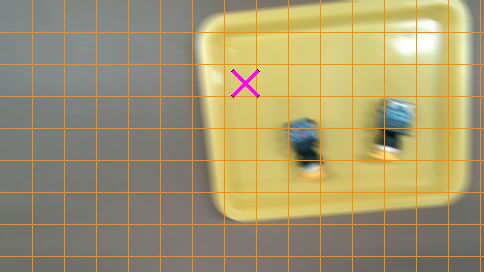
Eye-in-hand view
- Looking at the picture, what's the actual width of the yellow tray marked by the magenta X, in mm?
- 335mm
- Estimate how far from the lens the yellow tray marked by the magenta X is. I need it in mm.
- 553mm
